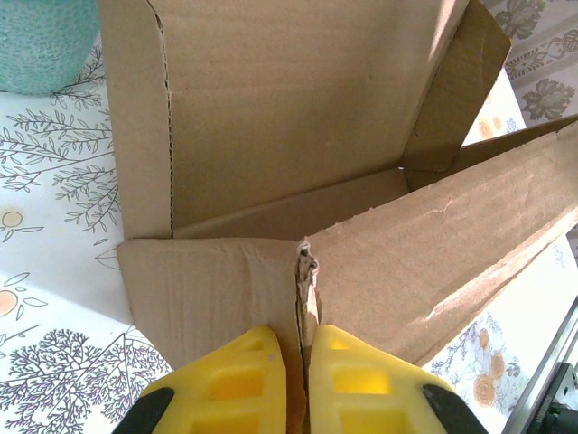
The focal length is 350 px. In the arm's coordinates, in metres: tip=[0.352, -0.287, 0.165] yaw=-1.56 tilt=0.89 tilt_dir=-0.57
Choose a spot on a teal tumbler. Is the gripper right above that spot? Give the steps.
Teal tumbler: pixel (47, 35)
Going straight down, the gripper lands at: (162, 326)
Error right in the picture ≈ -0.073 m
Error up in the picture ≈ 0.117 m
Picture right, in the arm's axes = (cos(yaw), sin(yaw)) = (cos(-1.56), sin(-1.56)) = (0.011, -1.000)
Picture up, in the arm's axes = (-sin(yaw), cos(yaw)) = (1.000, 0.011)
Move = error right × picture right + error up × picture up = -0.073 × (0.011, -1.000) + 0.117 × (1.000, 0.011) = (0.116, 0.074) m
Target = tip + move = (0.352, -0.287) + (0.116, 0.074) = (0.468, -0.213) m
Distance to move = √(0.116² + 0.074²) = 0.138 m
Lined up (within 0.02 m)? 0.138 ≥ 0.02, so no
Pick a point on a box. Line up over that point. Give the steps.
Box: pixel (290, 133)
Going straight down, the gripper lands at: (162, 326)
Error right in the picture ≈ 0.061 m
Error up in the picture ≈ 0.123 m
Picture right, in the arm's axes = (cos(yaw), sin(yaw)) = (cos(-1.56), sin(-1.56)) = (0.011, -1.000)
Picture up, in the arm's axes = (-sin(yaw), cos(yaw)) = (1.000, 0.011)
Move = error right × picture right + error up × picture up = 0.061 × (0.011, -1.000) + 0.123 × (1.000, 0.011) = (0.124, -0.060) m
Target = tip + move = (0.352, -0.287) + (0.124, -0.060) = (0.476, -0.347) m
Distance to move = √(0.124² + (-0.060)²) = 0.138 m
Lined up already (within 0.02 m)? 0.138 ≥ 0.02, so no
